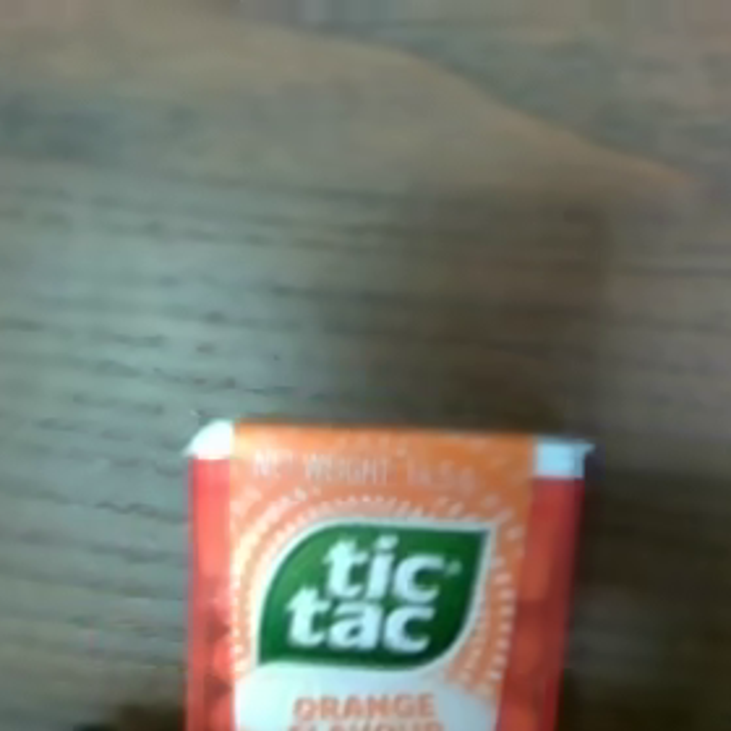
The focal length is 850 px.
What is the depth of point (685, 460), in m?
0.09
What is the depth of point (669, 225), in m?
0.09
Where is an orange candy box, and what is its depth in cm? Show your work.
Position in the image: (382, 536)
Edge pixels: (189, 680), (557, 688)
Span in pixels = √((557 - 189)² + (688 - 680)²) = 368 px
Actual span ≈ 3.3 cm
Depth = focal length · actual span / span in pixels = 850 · 3.3 / 368 = 7.6 cm
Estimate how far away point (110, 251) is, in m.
0.09
